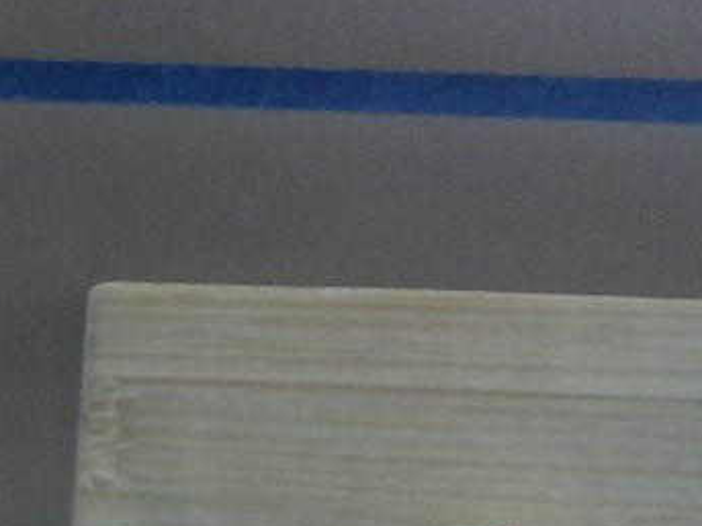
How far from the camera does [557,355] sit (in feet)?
0.640

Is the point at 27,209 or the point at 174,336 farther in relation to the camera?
the point at 27,209

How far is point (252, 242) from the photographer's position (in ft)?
0.713

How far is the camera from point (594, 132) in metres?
0.211

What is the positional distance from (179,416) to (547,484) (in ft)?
0.252

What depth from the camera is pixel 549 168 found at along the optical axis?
0.212 metres

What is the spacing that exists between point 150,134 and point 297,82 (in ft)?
0.119

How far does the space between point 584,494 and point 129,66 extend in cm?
13.8

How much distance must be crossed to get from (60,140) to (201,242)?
0.041m

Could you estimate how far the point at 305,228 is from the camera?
216 millimetres

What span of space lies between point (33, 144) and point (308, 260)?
70mm

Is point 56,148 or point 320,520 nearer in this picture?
point 320,520

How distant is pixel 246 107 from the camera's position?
0.219m

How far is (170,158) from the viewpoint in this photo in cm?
22.0

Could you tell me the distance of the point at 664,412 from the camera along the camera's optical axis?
193 mm

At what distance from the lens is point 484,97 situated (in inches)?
8.42

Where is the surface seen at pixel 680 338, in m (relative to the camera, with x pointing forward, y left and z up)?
(0.193, -0.068, -0.016)

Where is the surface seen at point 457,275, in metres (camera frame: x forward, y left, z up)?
(0.213, -0.024, -0.003)

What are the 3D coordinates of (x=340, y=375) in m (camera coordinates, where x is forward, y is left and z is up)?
(0.199, 0.002, -0.023)

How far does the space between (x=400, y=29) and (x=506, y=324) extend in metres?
0.073

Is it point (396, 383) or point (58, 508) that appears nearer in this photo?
point (396, 383)
